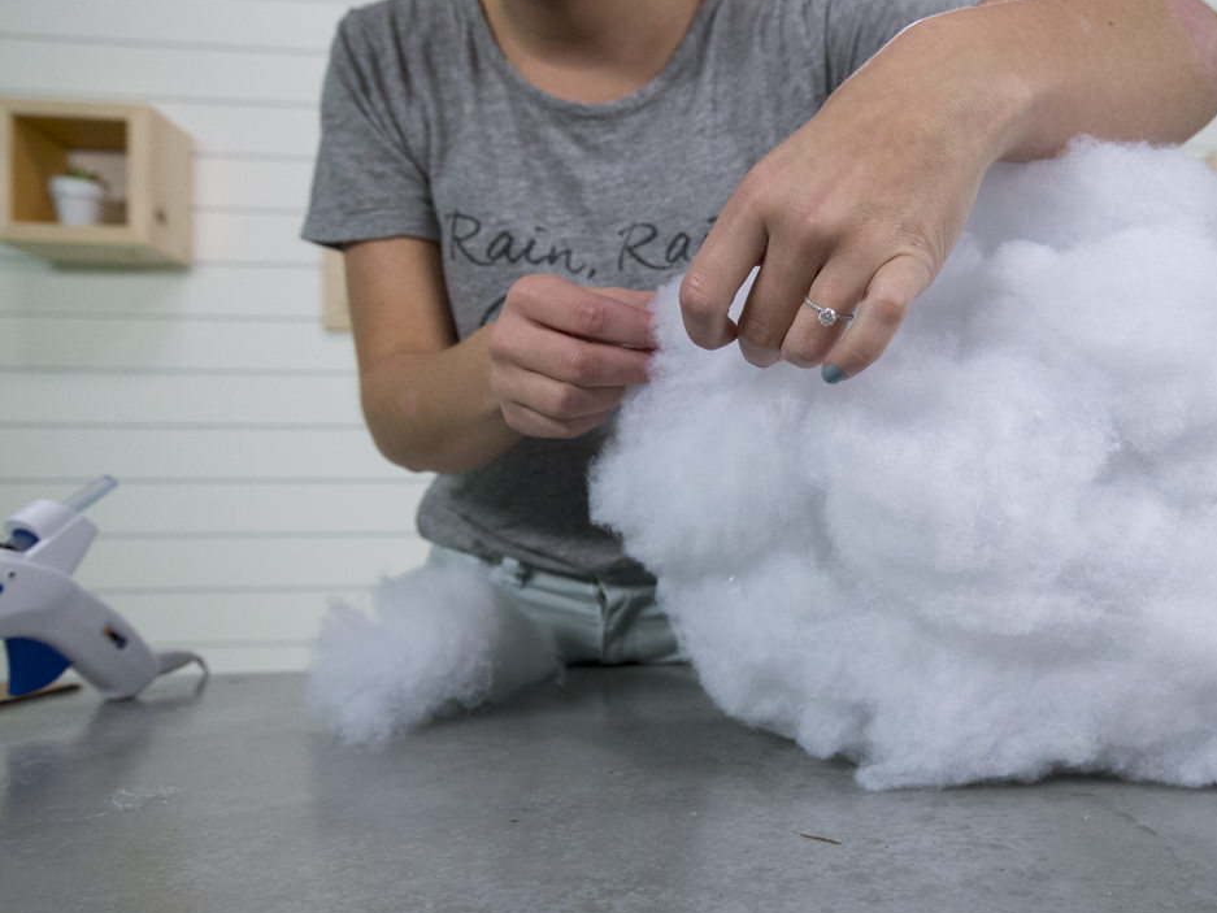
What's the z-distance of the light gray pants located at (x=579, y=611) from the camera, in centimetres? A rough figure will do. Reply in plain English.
Measured from the camera, the light gray pants located at (x=579, y=611) is 96 cm away.
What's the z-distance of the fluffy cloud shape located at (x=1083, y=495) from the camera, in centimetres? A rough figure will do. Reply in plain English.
Measured from the camera, the fluffy cloud shape located at (x=1083, y=495) is 60 cm away.
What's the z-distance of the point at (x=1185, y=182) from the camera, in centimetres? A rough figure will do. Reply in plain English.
Measured from the camera, the point at (x=1185, y=182) is 64 cm away.
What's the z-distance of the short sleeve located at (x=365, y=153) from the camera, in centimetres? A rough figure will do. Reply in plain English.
Measured from the camera, the short sleeve located at (x=365, y=153) is 91 cm away.
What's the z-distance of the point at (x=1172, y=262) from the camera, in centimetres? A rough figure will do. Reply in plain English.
Measured from the camera, the point at (x=1172, y=262) is 60 cm away.
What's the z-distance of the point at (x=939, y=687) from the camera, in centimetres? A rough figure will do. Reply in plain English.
Measured from the camera, the point at (x=939, y=687) is 61 cm away.
